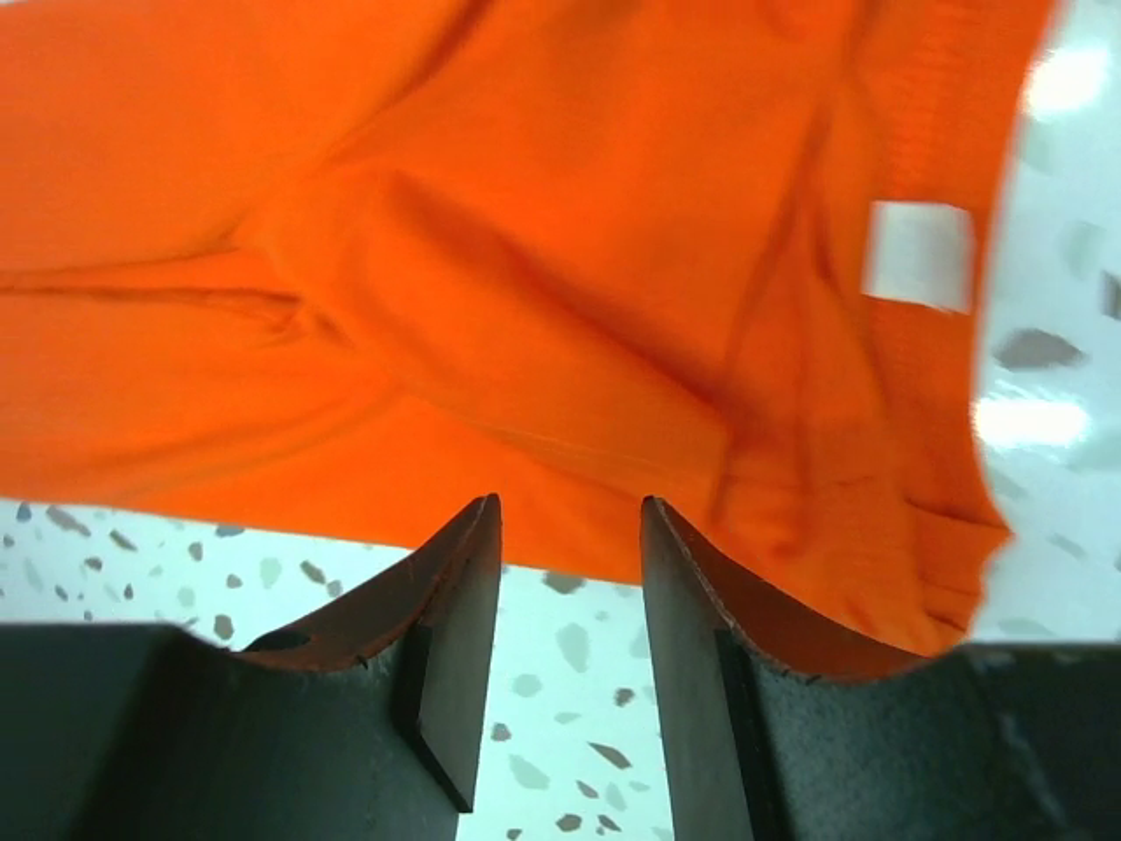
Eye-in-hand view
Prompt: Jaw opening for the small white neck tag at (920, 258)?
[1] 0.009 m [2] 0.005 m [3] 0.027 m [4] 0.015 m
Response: 3

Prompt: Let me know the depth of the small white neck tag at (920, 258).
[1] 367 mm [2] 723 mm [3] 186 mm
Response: 3

